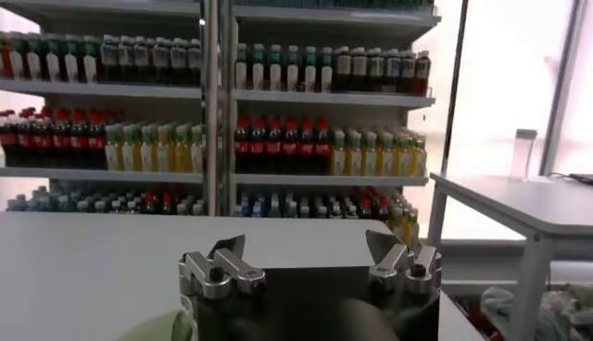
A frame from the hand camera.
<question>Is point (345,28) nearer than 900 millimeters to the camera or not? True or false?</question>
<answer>False.</answer>
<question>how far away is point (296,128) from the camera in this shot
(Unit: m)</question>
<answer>1.370 meters.</answer>
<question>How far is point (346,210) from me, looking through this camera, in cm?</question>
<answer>141.1 centimeters.</answer>
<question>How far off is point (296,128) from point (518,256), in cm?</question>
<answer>200.6 centimeters.</answer>
